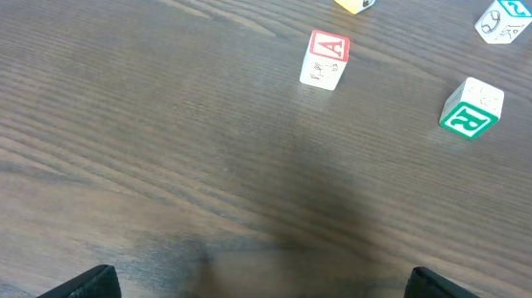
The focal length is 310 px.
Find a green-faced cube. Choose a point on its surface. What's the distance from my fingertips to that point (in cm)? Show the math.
Where the fingertips would meet: pixel (256, 283), depth ≈ 9.5 cm
Green-faced cube: pixel (473, 104), depth ≈ 22.6 cm
Ahead = object depth − fingertip depth = 22.6 − 9.5 = 13.1 cm
Right of the fingertips ≈ 15.8 cm
Down from the fingertips ≈ -8.4 cm
Total distance = √(ahead² + right² + down²) = √(13.1² + 15.8² + (-8.4)²) = 22.2 cm
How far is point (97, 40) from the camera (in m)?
0.250
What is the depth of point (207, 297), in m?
0.169
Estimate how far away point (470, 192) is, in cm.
22.5
